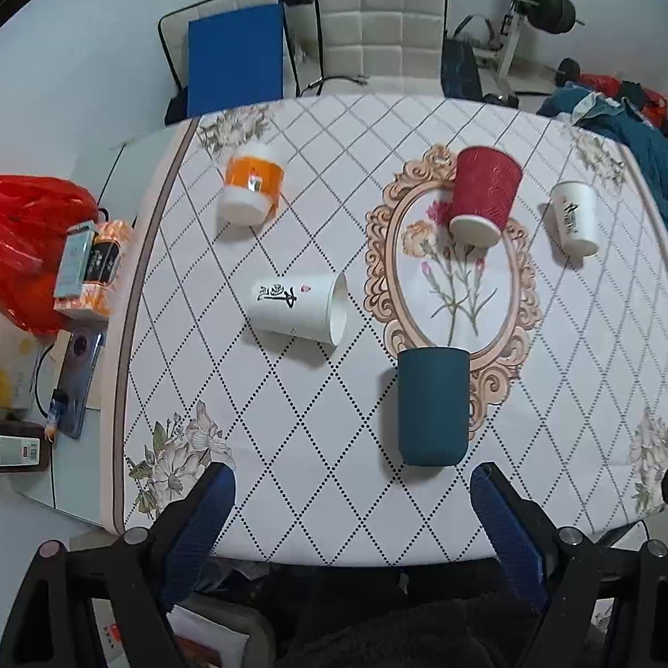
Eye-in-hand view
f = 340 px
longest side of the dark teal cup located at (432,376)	107 mm.
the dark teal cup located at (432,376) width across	65 mm.
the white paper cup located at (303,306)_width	57 mm.
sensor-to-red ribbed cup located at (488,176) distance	310 mm.
